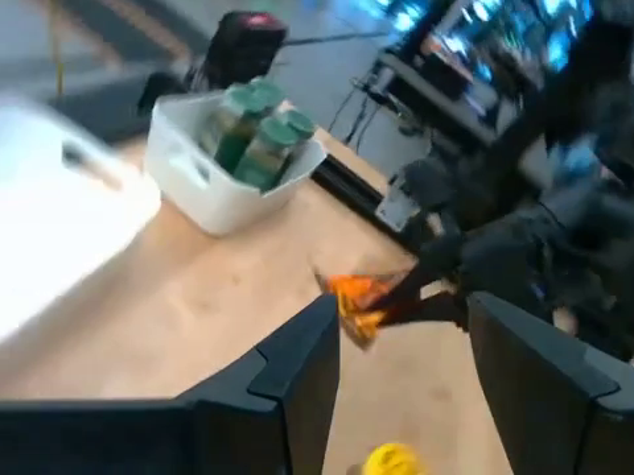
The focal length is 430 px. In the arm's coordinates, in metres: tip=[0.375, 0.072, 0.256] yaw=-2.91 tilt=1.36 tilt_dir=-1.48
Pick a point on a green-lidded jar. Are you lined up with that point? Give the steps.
Green-lidded jar: pixel (260, 165)
Where the gripper would land if lowered straight down: below the image
Offset right in the image ≈ -0.034 m
Offset up in the image ≈ 0.359 m
Image right, in the arm's axes = (cos(yaw), sin(yaw)) = (cos(-2.91), sin(-2.91)) = (-0.973, -0.230)
Image up, in the arm's axes = (-sin(yaw), cos(yaw)) = (0.230, -0.973)
Move = offset right × image right + offset up × image up = -0.034 × (-0.973, -0.230) + 0.359 × (0.230, -0.973) = (0.116, -0.341) m
New position = tip + move = (0.375, 0.072) + (0.116, -0.341) = (0.491, -0.269) m
Distance to move = √(0.116² + (-0.341)²) = 0.360 m
Lined up (within 0.02 m)? 0.360 ≥ 0.02, so no
